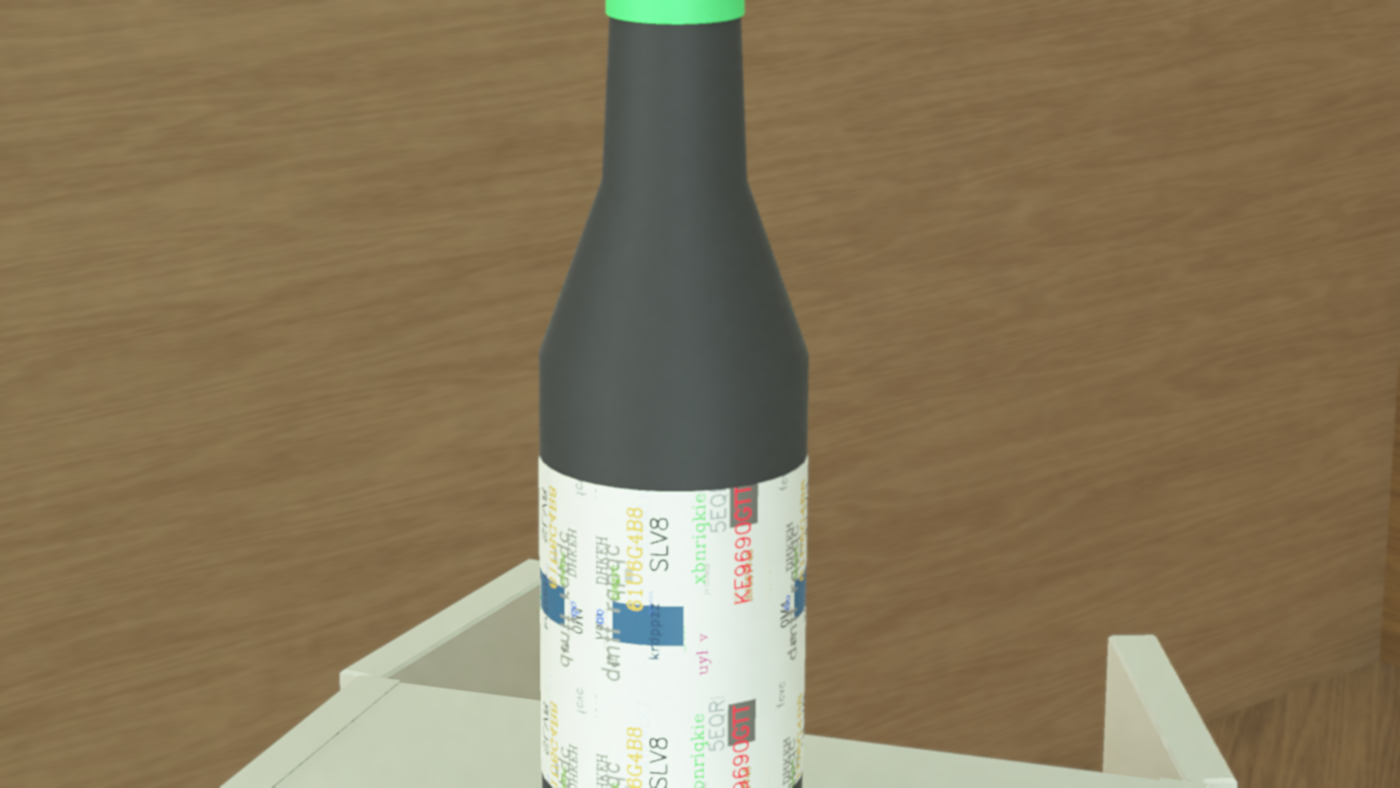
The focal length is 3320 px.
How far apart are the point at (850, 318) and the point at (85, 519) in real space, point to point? 1.04 metres
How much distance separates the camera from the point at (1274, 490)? 4.52 metres
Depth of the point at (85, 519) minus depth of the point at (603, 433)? 2.55 metres
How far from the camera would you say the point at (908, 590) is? 4.07 metres
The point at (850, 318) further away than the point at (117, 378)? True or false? true
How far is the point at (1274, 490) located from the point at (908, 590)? 0.70 metres
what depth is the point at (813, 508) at 3.93 metres
